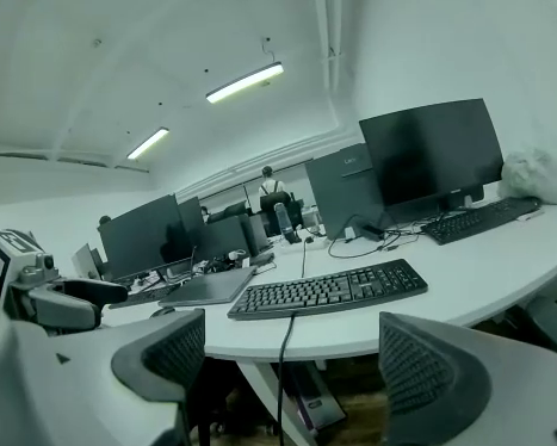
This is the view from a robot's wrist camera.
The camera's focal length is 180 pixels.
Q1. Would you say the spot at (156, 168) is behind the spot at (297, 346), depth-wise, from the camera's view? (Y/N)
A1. Y

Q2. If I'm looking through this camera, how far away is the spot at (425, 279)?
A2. approx. 0.312 m

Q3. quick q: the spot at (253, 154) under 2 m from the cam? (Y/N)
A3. N

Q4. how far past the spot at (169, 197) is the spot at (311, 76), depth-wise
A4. approx. 1.877 m

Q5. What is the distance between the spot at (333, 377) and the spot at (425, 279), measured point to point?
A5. approx. 0.930 m

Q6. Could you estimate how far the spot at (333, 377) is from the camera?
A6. approx. 0.825 m

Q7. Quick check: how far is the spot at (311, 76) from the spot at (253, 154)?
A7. approx. 1.876 m

